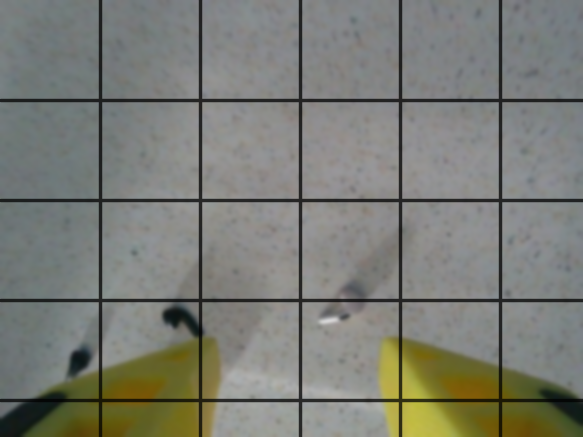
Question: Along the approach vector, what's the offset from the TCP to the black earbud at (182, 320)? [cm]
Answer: 12.9 cm

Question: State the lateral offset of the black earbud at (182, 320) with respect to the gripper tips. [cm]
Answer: left 8.1 cm

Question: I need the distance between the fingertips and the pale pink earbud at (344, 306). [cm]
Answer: 14.5 cm

